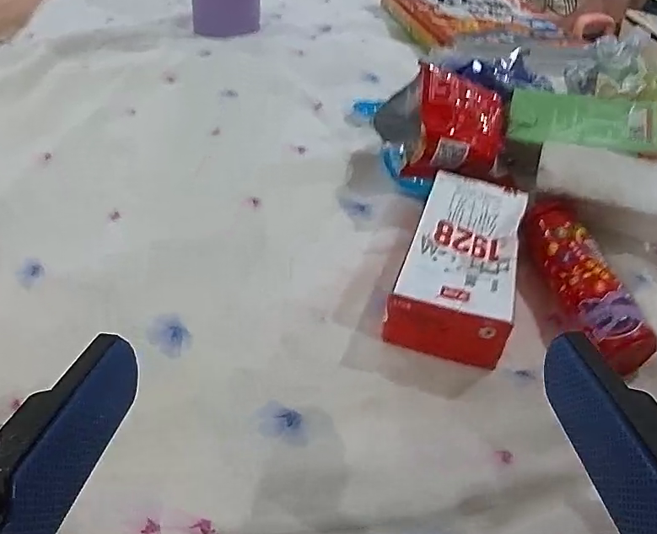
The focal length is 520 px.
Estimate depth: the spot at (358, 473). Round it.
About 7 in
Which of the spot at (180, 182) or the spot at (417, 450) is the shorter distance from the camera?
The spot at (417, 450)
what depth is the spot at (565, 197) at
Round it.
About 9 in
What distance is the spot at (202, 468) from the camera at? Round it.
About 7 in
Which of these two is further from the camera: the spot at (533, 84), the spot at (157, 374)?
The spot at (533, 84)
